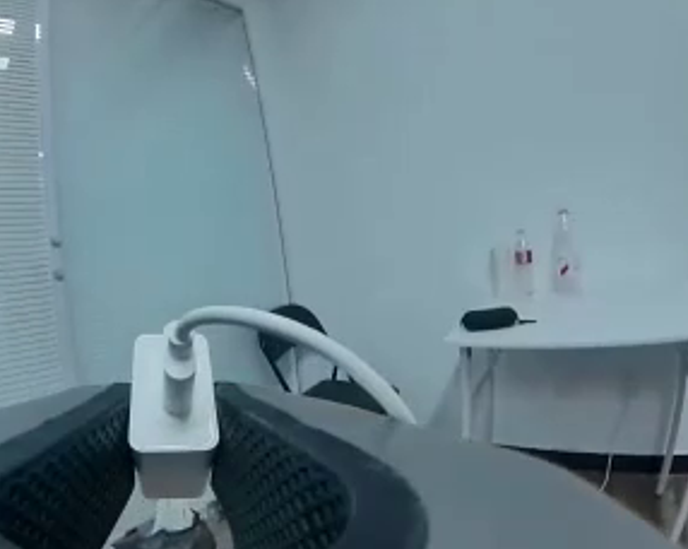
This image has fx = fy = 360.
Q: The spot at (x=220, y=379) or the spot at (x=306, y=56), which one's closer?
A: I'd say the spot at (x=220, y=379).
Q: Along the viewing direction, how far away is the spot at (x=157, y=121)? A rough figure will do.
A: 4 feet or so.
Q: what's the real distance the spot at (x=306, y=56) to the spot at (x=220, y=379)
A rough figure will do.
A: Straight line: 6 feet.
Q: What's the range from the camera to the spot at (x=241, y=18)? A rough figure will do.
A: 6 feet.
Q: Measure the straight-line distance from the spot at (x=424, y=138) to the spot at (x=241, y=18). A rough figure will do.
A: Approximately 4 feet.
